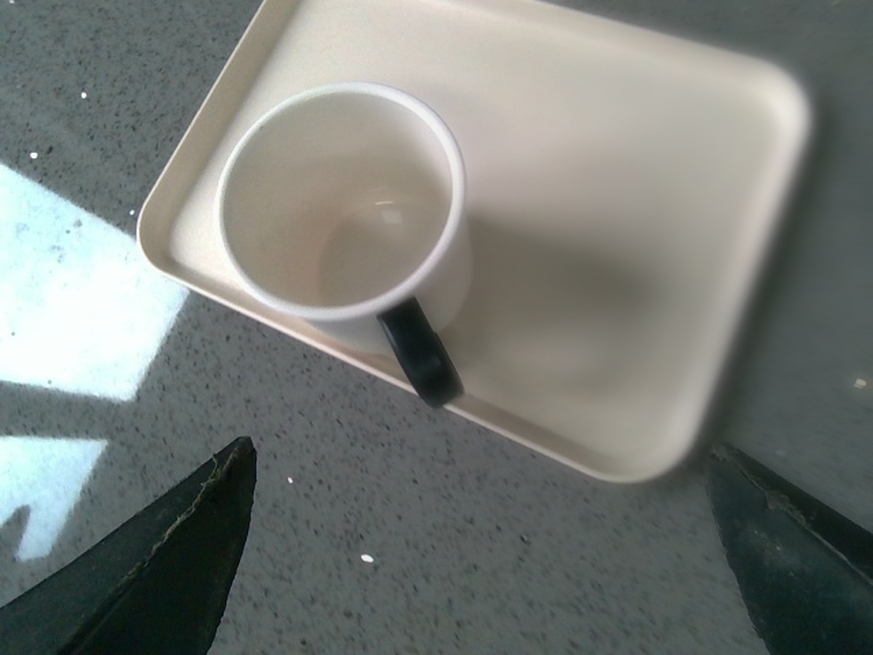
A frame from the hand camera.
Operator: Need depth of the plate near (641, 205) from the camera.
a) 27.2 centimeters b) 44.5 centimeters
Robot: a)
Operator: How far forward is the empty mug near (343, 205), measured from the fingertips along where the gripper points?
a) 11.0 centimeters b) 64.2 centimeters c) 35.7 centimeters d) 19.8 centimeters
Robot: d)
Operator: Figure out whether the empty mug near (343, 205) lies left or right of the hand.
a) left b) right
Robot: a)
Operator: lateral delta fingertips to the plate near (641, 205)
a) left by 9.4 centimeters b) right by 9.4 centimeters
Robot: b)
